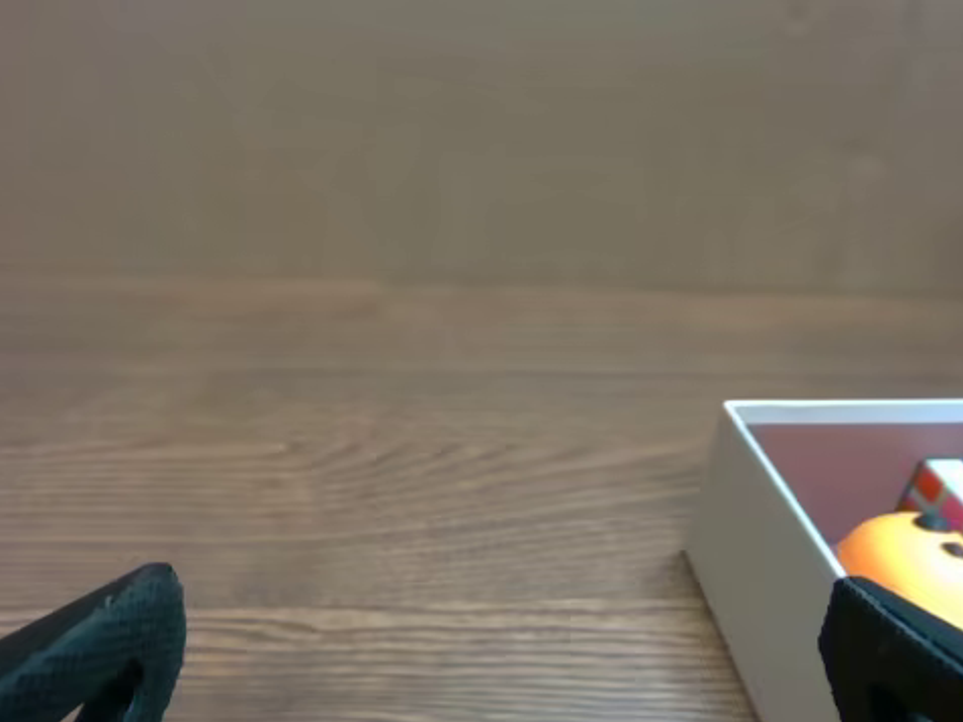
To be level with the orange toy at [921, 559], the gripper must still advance 12.1 centimetres.
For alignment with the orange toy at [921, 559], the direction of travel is right.
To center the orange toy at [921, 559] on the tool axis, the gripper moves 15.8 centimetres right and 10.4 centimetres down.
